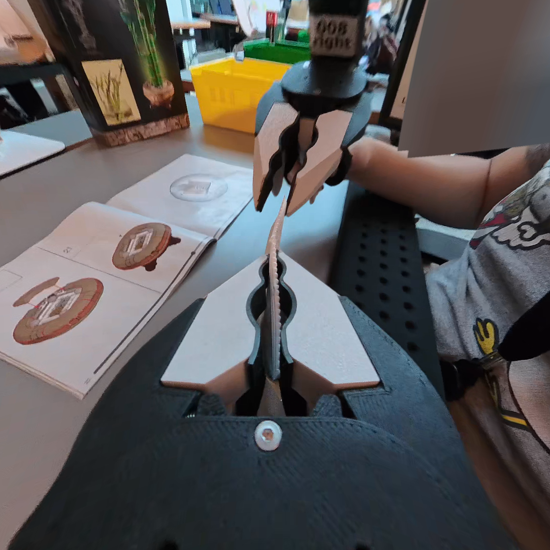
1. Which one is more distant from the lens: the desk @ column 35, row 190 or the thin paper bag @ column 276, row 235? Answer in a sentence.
In terms of distance to the camera, between the desk @ column 35, row 190 and the thin paper bag @ column 276, row 235 the larger belongs to the desk.
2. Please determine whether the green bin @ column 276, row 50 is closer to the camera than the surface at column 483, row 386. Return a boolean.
False
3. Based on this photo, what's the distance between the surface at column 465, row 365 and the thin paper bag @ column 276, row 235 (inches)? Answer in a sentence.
Taking depth into account, the surface at column 465, row 365 and the thin paper bag @ column 276, row 235 are 7.3 inches apart.
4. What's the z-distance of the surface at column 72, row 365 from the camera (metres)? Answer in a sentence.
The surface at column 72, row 365 has a depth from the camera of 0.181 metres.
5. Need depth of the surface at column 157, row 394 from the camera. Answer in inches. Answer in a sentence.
In camera coordinates, the surface at column 157, row 394 has a depth of 2.4 inches.
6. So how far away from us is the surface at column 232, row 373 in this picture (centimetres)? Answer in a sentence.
Seen from the camera, the surface at column 232, row 373 lies at a depth of 6.8 centimetres.
